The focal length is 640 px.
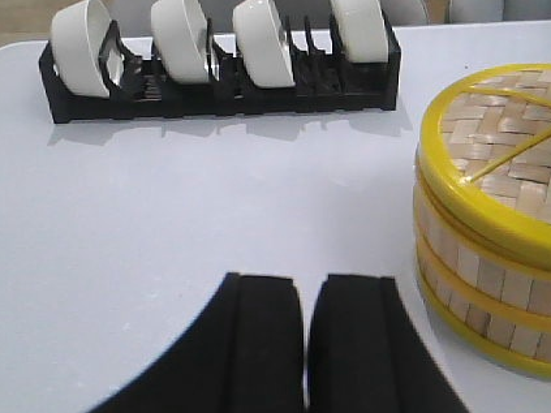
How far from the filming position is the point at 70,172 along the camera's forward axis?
0.68m

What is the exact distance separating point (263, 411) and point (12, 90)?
0.81 m

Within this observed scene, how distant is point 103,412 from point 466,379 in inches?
17.15

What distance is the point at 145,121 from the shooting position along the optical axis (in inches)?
29.44

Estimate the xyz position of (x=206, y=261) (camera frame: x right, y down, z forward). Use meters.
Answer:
(-0.061, 0.048, 0.570)

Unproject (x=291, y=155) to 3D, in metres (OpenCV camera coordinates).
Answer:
(0.017, -0.055, 0.691)

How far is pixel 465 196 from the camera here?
16.44 inches

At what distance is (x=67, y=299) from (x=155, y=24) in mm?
328

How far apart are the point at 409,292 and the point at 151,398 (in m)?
0.47

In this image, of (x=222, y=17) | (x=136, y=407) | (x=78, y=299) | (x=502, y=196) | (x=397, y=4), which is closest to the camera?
(x=136, y=407)

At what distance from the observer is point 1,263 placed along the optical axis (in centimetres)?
57.7

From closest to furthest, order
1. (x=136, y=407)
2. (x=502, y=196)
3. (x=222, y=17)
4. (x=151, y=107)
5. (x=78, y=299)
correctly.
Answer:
(x=136, y=407) → (x=502, y=196) → (x=78, y=299) → (x=151, y=107) → (x=222, y=17)

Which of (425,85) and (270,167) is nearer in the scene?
(270,167)

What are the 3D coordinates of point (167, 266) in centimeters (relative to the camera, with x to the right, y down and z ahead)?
(-9.4, 5.2, 56.7)

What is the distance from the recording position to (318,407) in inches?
3.34

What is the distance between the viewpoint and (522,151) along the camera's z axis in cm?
43.5

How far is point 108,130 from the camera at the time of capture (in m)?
0.73

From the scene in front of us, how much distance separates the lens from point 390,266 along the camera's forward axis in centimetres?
55.9

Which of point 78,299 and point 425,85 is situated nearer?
point 78,299

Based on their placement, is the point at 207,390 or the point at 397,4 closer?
the point at 207,390

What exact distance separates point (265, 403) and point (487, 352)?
43.8cm

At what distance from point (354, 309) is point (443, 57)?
2.650 feet

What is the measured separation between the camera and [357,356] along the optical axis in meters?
0.09
